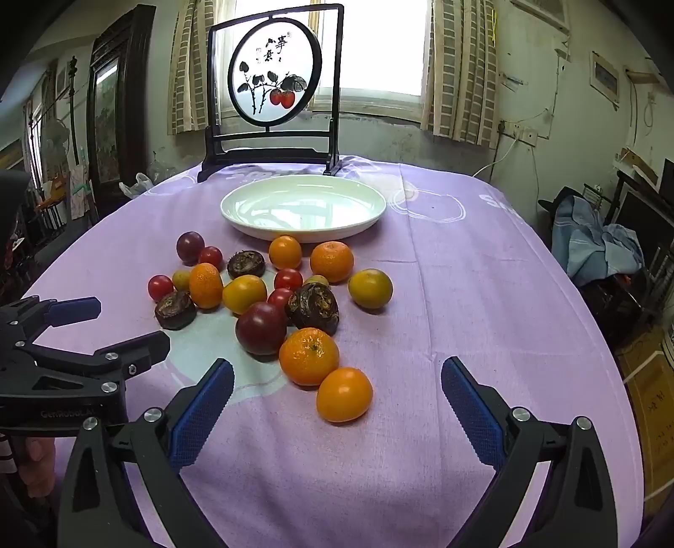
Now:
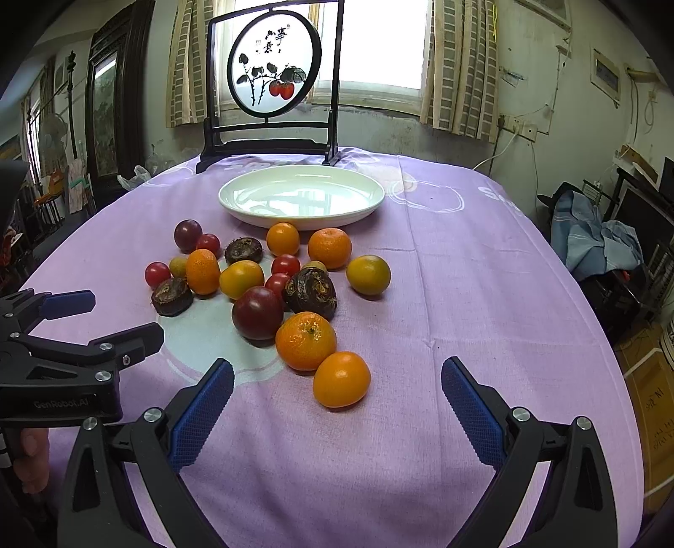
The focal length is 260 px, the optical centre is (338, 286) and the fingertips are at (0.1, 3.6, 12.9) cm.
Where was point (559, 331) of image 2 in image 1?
[559, 340]
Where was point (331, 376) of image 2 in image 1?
[334, 391]
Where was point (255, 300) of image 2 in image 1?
[259, 316]
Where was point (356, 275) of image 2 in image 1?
[358, 289]
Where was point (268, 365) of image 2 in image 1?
[272, 379]
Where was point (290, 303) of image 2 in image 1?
[293, 318]
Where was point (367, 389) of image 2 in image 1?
[369, 403]
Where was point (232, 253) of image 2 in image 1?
[235, 266]
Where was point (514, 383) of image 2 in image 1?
[513, 394]
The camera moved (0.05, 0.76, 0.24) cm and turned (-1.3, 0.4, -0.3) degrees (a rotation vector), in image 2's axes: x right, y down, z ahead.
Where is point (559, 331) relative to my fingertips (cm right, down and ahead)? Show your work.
In image 1: (559, 340)
Lens distortion: too large to triangulate
Estimated depth ≈ 21.0 cm
Right of the camera ≈ 24.8 cm
Down from the camera ≈ 5.0 cm
From the fingertips = (right, down, depth) - fingertips = (24.8, 5.0, 21.0) - (0.1, 3.6, 12.9) = (24.7, 1.4, 8.1) cm
Would closing now pinch that exact spot? no
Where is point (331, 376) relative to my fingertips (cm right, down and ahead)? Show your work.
In image 1: (334, 391)
Lens distortion: small
With the camera's turn undone = (334, 391) rotated by (1.3, -0.4, 0.3) degrees = (332, 384)
Parallax in y = 384 - 376 = 8 px, too small to triangulate
Estimated depth ≈ 15.2 cm
Right of the camera = (x - centre x) · depth / focal length = (331 - 338) · 15.2 / 260 = -0.4 cm
Down from the camera = (y - centre y) · depth / focal length = (376 - 286) · 15.2 / 260 = 5.3 cm
From the fingertips = (right, down, depth) - fingertips = (-0.4, 5.3, 15.2) - (0.1, 3.6, 12.9) = (-0.5, 1.7, 2.3) cm
Would closing now pinch that exact spot? no
